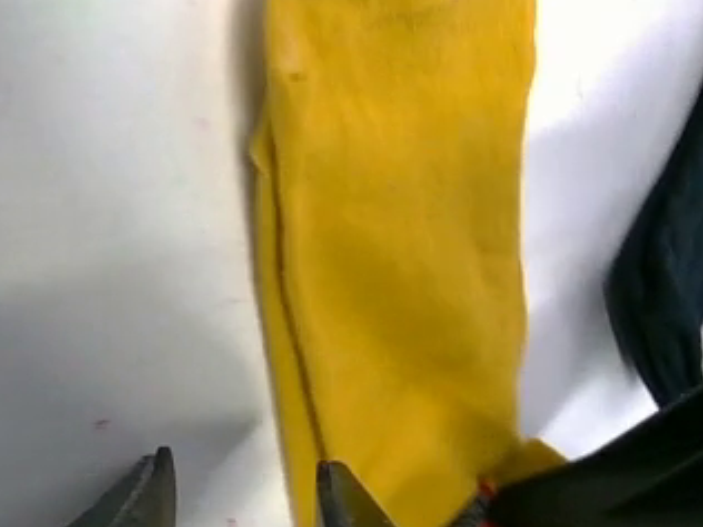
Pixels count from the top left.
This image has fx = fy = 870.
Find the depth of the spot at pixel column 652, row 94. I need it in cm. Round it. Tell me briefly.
About 28 centimetres.
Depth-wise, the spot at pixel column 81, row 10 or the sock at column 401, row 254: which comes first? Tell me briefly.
That would be the spot at pixel column 81, row 10.
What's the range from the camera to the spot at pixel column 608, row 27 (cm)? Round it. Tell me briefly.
It's roughly 25 centimetres from the lens.
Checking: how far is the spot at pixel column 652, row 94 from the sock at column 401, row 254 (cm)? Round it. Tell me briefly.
About 14 centimetres, straight-line.
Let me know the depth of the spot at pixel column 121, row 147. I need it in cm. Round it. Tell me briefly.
Roughly 13 centimetres from the viewpoint.
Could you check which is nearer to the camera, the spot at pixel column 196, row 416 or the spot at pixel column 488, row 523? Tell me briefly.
That's the spot at pixel column 196, row 416.
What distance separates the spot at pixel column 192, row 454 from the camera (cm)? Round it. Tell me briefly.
Roughly 15 centimetres.
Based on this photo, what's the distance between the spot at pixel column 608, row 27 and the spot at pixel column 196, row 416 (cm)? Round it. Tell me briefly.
Roughly 16 centimetres.
